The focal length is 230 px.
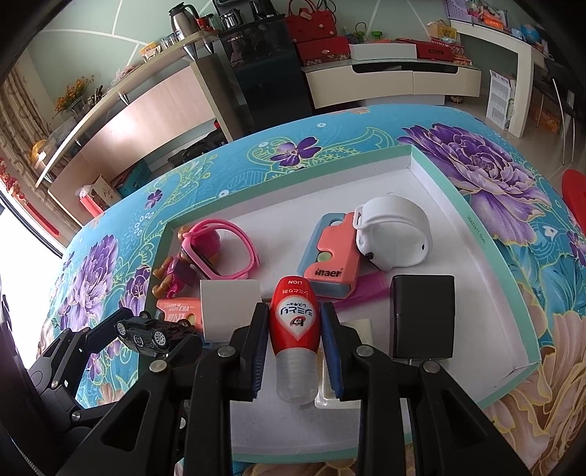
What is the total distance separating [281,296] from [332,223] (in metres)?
0.087

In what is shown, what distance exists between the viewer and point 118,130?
3.261ft

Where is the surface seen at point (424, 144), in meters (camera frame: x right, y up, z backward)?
(0.165, 0.134, -0.222)

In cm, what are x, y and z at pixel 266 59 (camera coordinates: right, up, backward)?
(-12.5, 92.3, -78.0)

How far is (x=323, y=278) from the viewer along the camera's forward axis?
0.137 meters

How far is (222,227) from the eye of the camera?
180 millimetres

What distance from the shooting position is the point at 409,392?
0.060 m

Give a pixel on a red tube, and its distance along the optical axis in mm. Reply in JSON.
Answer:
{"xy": [295, 322], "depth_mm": 103}

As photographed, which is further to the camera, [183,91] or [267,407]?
[183,91]

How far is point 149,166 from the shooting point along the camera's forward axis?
56.92 inches

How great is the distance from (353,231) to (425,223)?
0.173ft

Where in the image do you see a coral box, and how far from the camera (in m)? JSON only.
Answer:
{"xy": [332, 260], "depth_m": 0.144}

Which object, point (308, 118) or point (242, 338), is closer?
point (242, 338)

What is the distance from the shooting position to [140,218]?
30.8 centimetres

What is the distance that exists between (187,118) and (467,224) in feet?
4.852

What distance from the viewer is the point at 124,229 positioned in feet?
1.035

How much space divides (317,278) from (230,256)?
0.349ft

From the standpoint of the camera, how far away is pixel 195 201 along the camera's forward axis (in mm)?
279

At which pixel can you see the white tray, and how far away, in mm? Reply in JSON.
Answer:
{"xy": [476, 305], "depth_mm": 120}

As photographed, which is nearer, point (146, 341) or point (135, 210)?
point (146, 341)
